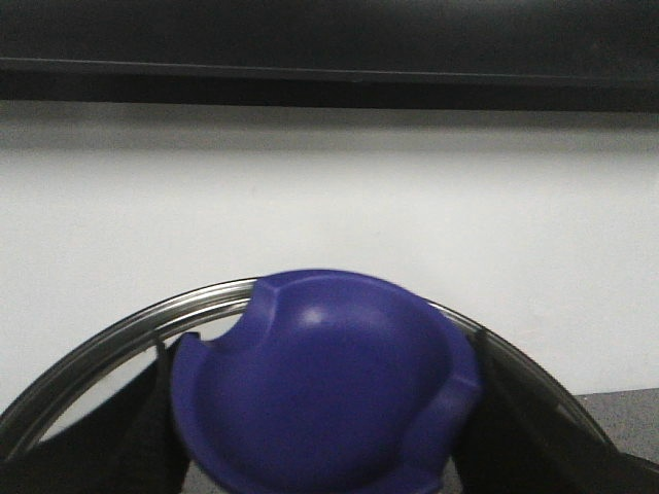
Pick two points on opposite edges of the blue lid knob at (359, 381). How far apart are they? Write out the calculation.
Physical span ≈ 5.6 cm
Opposite edges: (172, 381), (479, 381)
Apparent span = 479 − 172 = 307 px
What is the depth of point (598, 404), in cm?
52.5
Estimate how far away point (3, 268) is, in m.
0.380
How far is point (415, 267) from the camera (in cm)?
43.8
